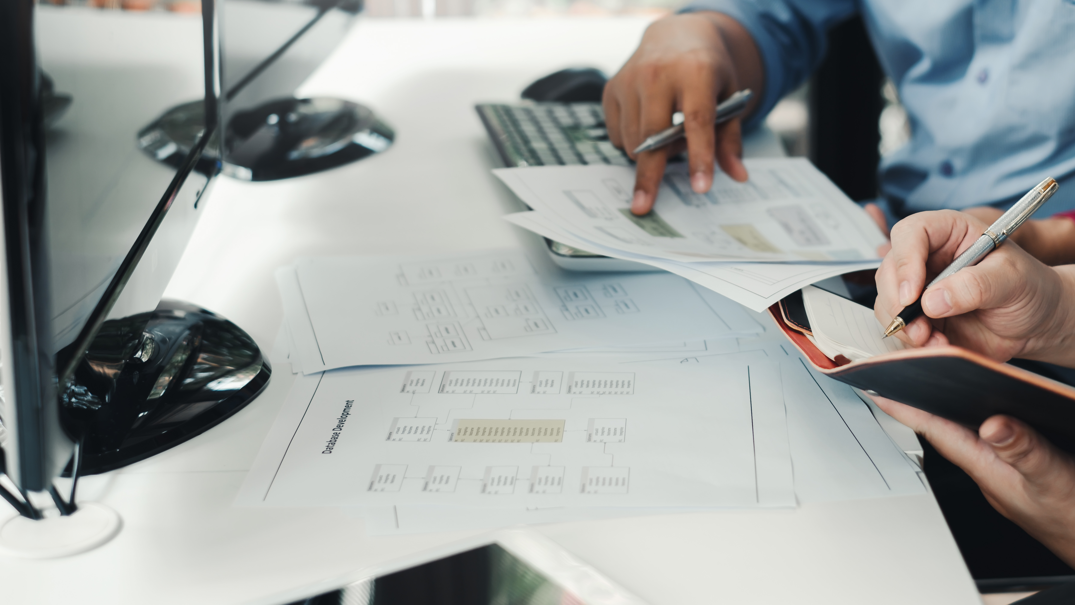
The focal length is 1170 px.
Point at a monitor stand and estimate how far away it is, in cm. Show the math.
Location: (273, 137)
Opposite edges: (137, 139), (391, 134)
Size in pixels = sqrt((391 - 137)^2 + (139 - 134)^2) = 254 px
True size ≈ 22.0 cm
Distance = focal length * true size / size in pixels = 1170 * 22.0 / 254 = 101.3 cm
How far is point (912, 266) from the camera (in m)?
0.658
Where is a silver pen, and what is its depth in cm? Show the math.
Location: (982, 246)
Opposite edges: (883, 335), (1056, 180)
Size in pixels = sqrt((1056 - 883)^2 + (335 - 180)^2) = 232 px
True size ≈ 12.8 cm
Distance = focal length * true size / size in pixels = 1170 * 12.8 / 232 = 64.6 cm
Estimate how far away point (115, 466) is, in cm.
59.5
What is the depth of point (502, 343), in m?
0.701
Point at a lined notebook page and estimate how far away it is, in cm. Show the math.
Location: (846, 326)
Opposite edges: (802, 294), (900, 350)
Size in pixels = sqrt((900 - 802)^2 + (350 - 294)^2) = 113 px
True size ≈ 6.4 cm
Distance = focal length * true size / size in pixels = 1170 * 6.4 / 113 = 66.3 cm
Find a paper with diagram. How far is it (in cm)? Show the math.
Location: (530, 436)
Opposite edges: (264, 446), (787, 436)
Size in pixels = sqrt((787 - 264)^2 + (446 - 436)^2) = 523 px
True size ≈ 27.6 cm
Distance = focal length * true size / size in pixels = 1170 * 27.6 / 523 = 61.7 cm
